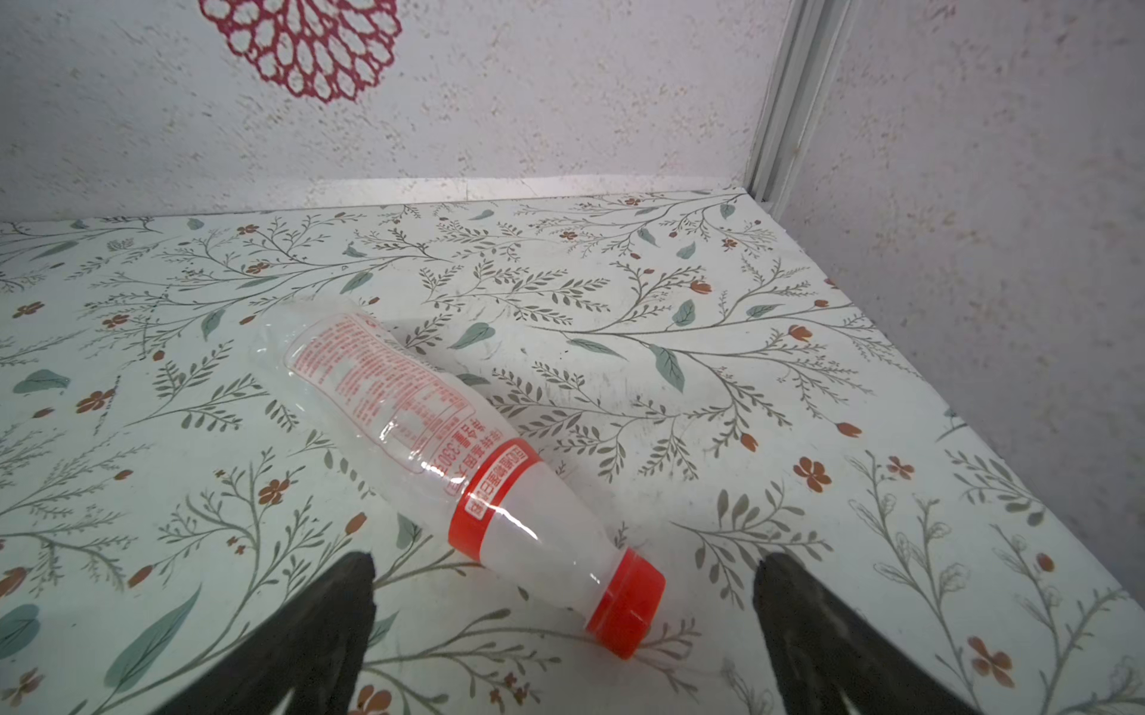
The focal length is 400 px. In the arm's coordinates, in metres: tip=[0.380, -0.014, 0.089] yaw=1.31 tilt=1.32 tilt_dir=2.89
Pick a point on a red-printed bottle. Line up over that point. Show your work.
Red-printed bottle: at (427, 440)
Going straight down, the gripper lands at: (574, 674)
Gap right in the image ≈ -0.056 m
Gap up in the image ≈ 0.056 m
Image right, in the arm's axes = (cos(yaw), sin(yaw)) = (cos(1.31), sin(1.31)) = (0.258, 0.966)
Image up, in the arm's axes = (-sin(yaw), cos(yaw)) = (-0.966, 0.258)
Move = gap right × image right + gap up × image up = -0.056 × (0.258, 0.966) + 0.056 × (-0.966, 0.258) = (-0.069, -0.040) m
Goal = tip + move = (0.380, -0.014) + (-0.069, -0.040) = (0.311, -0.054) m
Length of the move = √((-0.069)² + (-0.040)²) = 0.080 m
Already lined up (within 0.02 m)? 0.080 ≥ 0.02, so no
